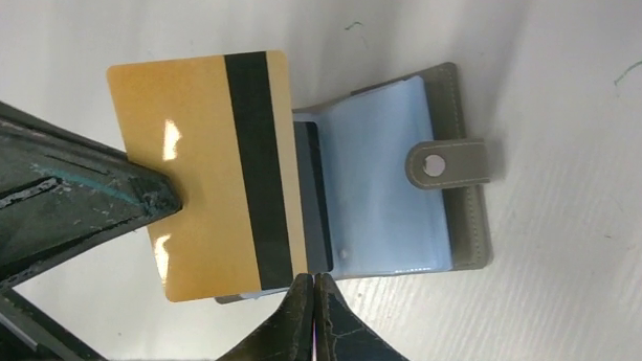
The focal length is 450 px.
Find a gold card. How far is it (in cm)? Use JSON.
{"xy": [204, 109], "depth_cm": 14.0}
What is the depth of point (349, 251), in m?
0.255
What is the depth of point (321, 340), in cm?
9.1
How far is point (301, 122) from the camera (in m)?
0.253
